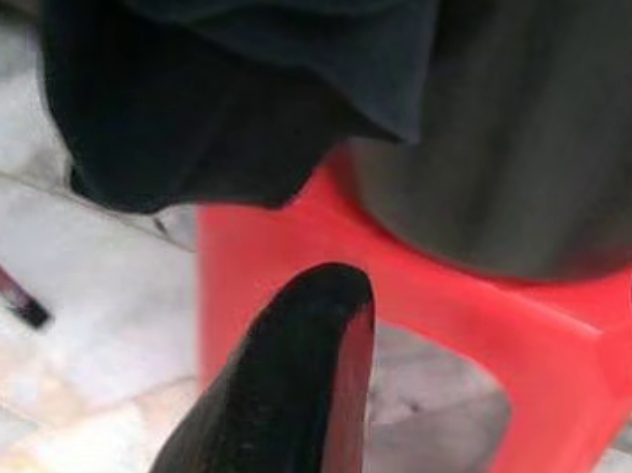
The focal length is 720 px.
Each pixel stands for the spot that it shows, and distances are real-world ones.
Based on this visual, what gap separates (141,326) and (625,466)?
1.855 feet

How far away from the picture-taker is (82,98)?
0.620 ft

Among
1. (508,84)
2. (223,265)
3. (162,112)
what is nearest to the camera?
(162,112)

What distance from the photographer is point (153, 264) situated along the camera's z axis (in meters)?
0.897

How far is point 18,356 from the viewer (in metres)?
0.818

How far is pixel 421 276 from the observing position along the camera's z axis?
341mm

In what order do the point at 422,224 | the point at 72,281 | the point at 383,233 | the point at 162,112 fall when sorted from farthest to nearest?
the point at 72,281
the point at 383,233
the point at 422,224
the point at 162,112

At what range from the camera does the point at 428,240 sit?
313 millimetres

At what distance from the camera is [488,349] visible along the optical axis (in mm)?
357

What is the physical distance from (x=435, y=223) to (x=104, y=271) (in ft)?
2.172

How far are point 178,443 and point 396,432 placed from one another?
0.734m

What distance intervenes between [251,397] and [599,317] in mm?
293

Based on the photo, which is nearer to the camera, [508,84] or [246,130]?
[246,130]

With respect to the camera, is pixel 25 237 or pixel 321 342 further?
pixel 25 237

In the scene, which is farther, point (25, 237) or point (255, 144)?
point (25, 237)

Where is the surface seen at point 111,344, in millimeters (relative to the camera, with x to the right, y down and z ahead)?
(-225, 122, 829)

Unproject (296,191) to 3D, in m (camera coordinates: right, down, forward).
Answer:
(-0.005, -0.013, 0.224)

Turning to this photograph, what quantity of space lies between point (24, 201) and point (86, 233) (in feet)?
0.318

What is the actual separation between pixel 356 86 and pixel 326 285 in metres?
0.090

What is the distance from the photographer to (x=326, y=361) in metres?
0.068

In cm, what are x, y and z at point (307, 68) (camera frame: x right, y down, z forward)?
(-0.2, -3.9, 17.2)

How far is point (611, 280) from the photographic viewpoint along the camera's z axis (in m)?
0.324

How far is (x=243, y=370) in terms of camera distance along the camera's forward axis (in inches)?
2.72
